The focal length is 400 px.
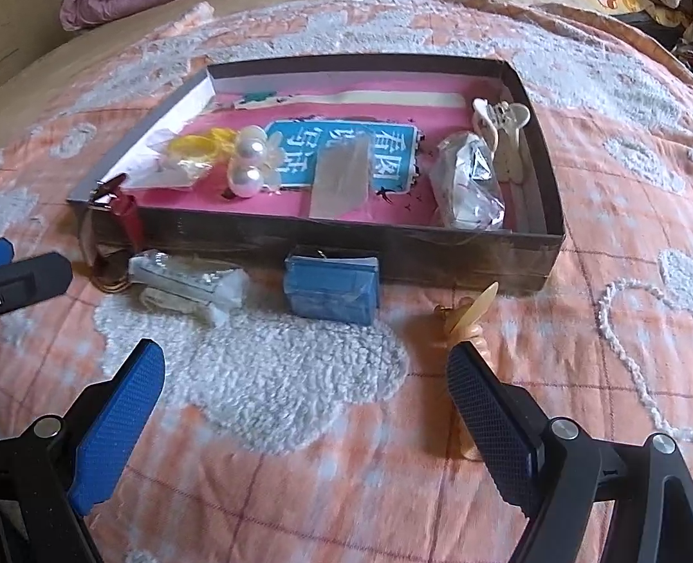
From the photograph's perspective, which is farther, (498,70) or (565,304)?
(498,70)

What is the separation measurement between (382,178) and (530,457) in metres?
0.21

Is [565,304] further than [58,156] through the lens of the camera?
No

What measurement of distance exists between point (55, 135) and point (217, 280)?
384 mm

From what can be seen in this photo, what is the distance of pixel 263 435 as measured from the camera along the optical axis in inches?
6.38

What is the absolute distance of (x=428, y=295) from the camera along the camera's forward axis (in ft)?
0.65

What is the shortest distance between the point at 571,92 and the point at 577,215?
7.95 inches

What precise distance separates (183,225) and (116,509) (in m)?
0.15

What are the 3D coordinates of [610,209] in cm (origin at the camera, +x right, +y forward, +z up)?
(17.1, 21.0, 4.1)

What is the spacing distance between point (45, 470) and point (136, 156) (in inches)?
11.14

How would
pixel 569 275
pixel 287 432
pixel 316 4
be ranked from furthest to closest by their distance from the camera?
pixel 316 4, pixel 569 275, pixel 287 432

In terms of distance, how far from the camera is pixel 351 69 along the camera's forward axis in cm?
32.8

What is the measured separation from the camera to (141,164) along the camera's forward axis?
0.923 feet

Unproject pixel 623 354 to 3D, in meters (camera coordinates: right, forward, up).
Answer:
(0.135, 0.156, -0.039)

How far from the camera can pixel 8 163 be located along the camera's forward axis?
35.9 cm

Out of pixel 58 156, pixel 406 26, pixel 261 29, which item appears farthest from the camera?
pixel 261 29

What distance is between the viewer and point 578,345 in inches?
6.48

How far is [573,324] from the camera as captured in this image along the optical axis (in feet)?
0.56

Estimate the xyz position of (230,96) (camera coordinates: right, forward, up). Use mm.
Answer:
(-118, 364, 191)

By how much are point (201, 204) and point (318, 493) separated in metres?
0.20

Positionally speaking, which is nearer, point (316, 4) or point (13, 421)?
point (13, 421)

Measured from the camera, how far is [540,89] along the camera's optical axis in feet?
1.05

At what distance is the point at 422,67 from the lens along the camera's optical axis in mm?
313
